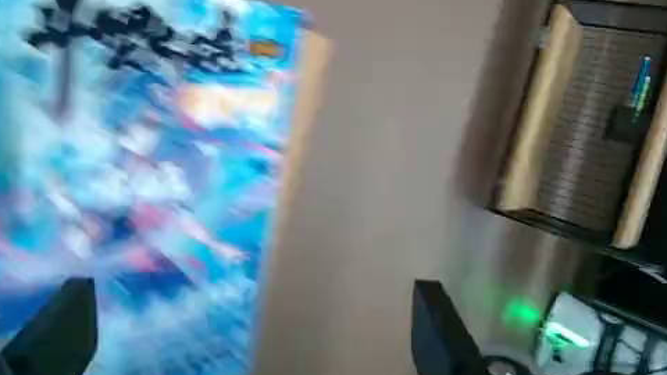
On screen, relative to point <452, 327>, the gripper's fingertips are higher.
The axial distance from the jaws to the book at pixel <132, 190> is 7.8 cm.
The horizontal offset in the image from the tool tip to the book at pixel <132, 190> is 5.9 cm to the left.
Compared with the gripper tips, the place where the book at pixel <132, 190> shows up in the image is higher.
